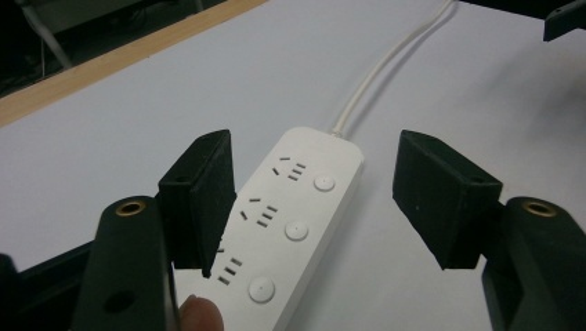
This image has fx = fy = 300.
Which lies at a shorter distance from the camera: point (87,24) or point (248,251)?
point (248,251)
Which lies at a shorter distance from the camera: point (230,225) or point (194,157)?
point (194,157)
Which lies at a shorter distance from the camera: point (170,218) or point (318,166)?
point (170,218)
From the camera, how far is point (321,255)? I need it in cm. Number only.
20.6
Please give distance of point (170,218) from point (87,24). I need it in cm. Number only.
186.3
